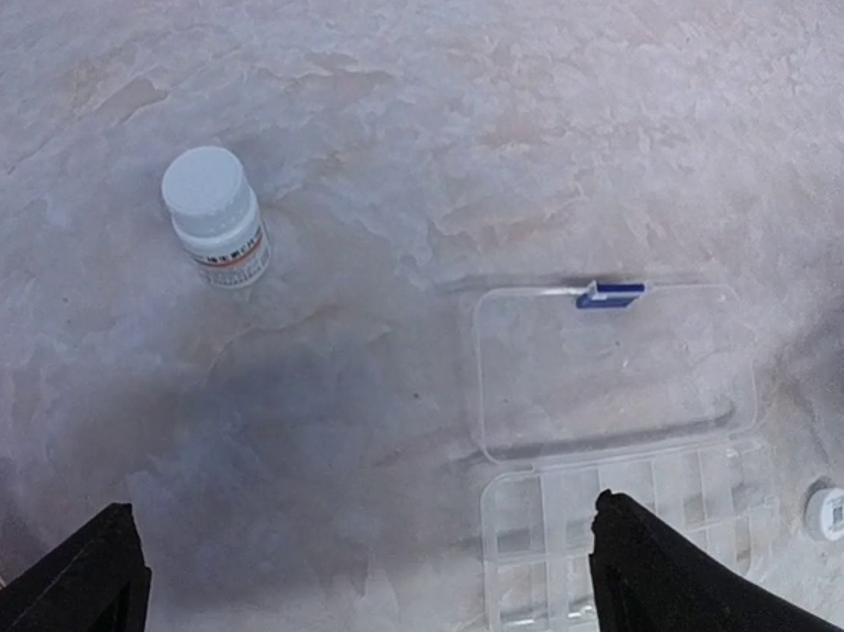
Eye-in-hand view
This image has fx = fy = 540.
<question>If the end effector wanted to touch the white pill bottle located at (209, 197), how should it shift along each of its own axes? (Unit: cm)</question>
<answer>5.1 to the left, then 3.3 up, then 10.2 forward</answer>
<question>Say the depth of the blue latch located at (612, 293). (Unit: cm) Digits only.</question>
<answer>20.1</answer>
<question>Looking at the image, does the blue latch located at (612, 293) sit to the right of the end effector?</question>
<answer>Yep</answer>
